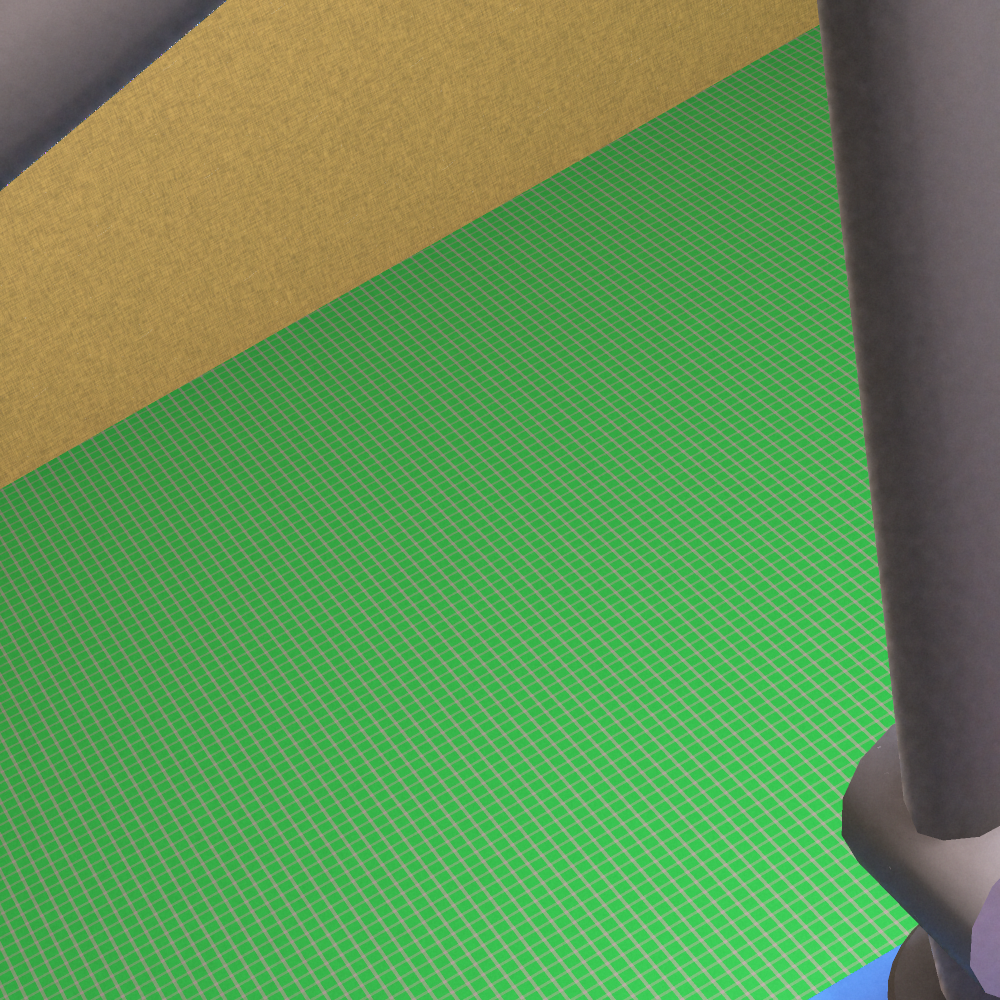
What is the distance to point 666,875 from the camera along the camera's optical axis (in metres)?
2.607

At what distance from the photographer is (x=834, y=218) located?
11.477ft

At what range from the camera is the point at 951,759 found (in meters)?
1.118

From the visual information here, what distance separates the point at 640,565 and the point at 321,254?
86.0 cm

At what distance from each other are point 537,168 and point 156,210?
61.0cm

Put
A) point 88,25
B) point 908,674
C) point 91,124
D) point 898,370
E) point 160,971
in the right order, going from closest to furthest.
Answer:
point 88,25, point 898,370, point 908,674, point 160,971, point 91,124

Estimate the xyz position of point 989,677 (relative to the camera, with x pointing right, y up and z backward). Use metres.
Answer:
(0.207, -0.075, -1.087)

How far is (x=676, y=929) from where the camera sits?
254.5 centimetres

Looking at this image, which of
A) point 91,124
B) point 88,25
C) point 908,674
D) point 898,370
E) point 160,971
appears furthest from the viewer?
point 91,124

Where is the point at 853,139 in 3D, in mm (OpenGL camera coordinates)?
(133, 135, -963)

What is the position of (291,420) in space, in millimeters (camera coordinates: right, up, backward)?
(-281, 107, -3457)

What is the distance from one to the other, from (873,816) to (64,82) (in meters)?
0.550

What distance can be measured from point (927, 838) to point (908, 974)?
0.426 ft

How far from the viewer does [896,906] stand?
2.494 meters

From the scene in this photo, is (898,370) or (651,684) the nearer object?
(898,370)

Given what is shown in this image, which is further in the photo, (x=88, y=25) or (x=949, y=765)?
(x=949, y=765)

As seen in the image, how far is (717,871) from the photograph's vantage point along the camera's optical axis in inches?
102.09

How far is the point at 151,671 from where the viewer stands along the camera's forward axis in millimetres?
3101

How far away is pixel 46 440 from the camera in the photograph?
3.521 meters

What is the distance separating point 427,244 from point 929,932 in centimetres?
262.5

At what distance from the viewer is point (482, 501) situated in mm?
3197

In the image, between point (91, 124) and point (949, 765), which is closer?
point (949, 765)

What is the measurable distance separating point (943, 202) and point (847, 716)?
180.6cm
